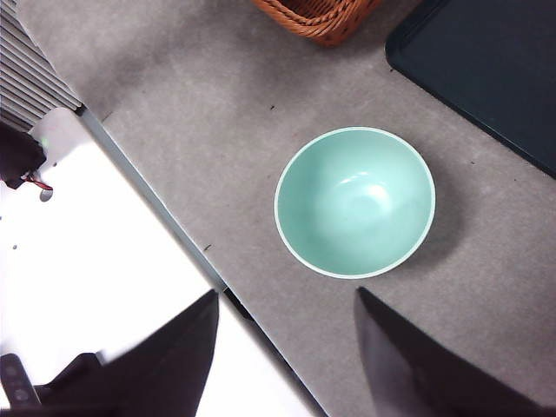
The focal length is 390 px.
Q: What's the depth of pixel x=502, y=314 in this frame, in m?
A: 0.290 m
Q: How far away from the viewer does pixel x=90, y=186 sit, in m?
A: 0.448 m
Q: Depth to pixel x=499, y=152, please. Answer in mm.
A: 325 mm
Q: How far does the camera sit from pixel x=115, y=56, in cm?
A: 50.0 cm
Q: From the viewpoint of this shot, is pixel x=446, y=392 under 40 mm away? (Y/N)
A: N
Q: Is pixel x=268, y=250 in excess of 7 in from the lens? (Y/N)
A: Y
